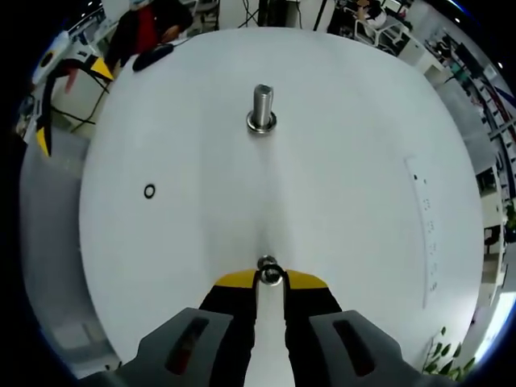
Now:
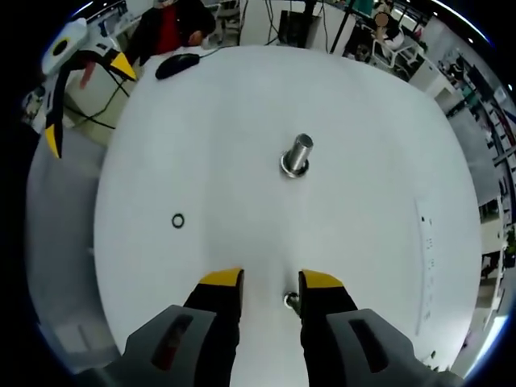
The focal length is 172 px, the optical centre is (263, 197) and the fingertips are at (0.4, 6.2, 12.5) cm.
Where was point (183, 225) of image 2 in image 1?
[154, 195]
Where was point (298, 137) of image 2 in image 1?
[256, 88]
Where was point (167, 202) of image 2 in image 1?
[143, 178]
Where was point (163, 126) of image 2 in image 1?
[139, 111]
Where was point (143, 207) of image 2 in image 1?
[121, 186]
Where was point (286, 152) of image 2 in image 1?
[252, 111]
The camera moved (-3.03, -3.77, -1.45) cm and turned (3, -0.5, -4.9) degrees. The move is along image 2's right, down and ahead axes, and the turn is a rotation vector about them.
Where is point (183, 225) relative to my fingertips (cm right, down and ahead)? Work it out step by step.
In image 1: (154, 195)
Lens distortion: too large to triangulate
Depth by eye ≈ 19.3 cm
Right of the camera ≈ -9.8 cm
Down from the camera ≈ 3.5 cm
Offset = (right, down, depth) - fingertips = (-9.8, 3.5, 19.3) - (0.4, 6.2, 12.5) = (-10.2, -2.7, 6.8) cm
Between the fingers? no
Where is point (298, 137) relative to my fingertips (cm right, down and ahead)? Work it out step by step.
In image 1: (256, 88)
Lens distortion: too large to triangulate
Depth by eye ≈ 15.8 cm
Right of the camera ≈ 3.4 cm
Down from the camera ≈ -5.8 cm
Offset = (right, down, depth) - fingertips = (3.4, -5.8, 15.8) - (0.4, 6.2, 12.5) = (3.0, -12.0, 3.3) cm
Between the fingers? no
